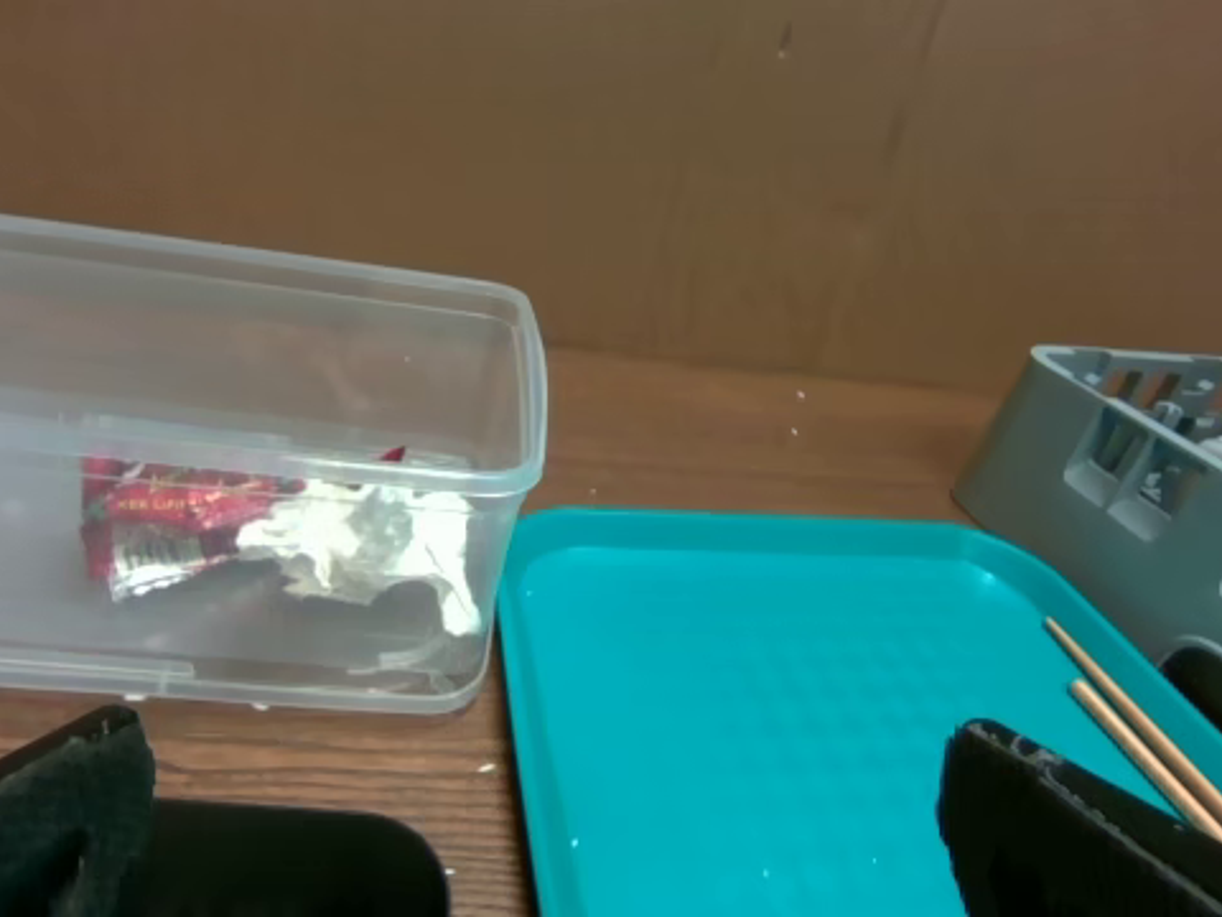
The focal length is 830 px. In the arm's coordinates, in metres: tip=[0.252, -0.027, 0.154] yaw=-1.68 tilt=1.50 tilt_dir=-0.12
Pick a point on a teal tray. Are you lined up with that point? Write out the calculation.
Teal tray: pixel (754, 714)
Where the gripper would land if lowered vertically: below the picture
Error right in the picture ≈ 0.113 m
Error up in the picture ≈ 0.172 m
Picture right, in the arm's axes = (cos(yaw), sin(yaw)) = (cos(-1.68), sin(-1.68)) = (-0.109, -0.994)
Picture up, in the arm's axes = (-sin(yaw), cos(yaw)) = (0.994, -0.109)
Move = error right · picture right + error up · picture up = 0.113 · (-0.109, -0.994) + 0.172 · (0.994, -0.109) = (0.159, -0.131) m
Goal = tip + move = (0.252, -0.027) + (0.159, -0.131) = (0.411, -0.158) m
Distance to move = √(0.159² + (-0.131)²) = 0.206 m
Lined up (within 0.02 m)? 0.206 ≥ 0.02, so no
